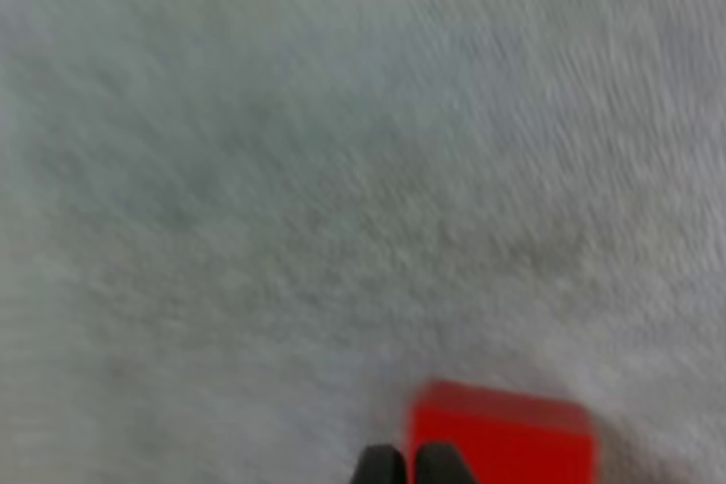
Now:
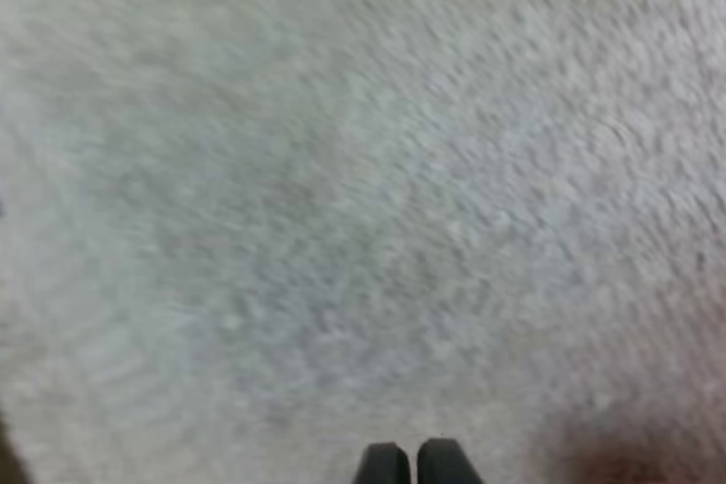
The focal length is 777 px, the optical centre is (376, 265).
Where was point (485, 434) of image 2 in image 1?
[241, 403]
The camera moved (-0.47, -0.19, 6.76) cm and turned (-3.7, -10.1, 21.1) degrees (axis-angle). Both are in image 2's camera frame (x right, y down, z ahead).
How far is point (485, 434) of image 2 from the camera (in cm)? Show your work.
Match in image 1: (241, 403)
Lens distortion: small
Without the rotation = (241, 403) rotated by (3.7, 10.1, -21.1) degrees = (425, 365)
Disparity in y = 365 - 434 = -69 px
Pixels from centre = 365 - 265 = 100 px
Depth = (focal length * move down - pixels from centre * move ahead) / disparity = (777 * (-0.19) - 100 * 6.76) / (-69) = (-147.63 - 676) / (-69) = -823.63 / (-69) = 11.9 cm
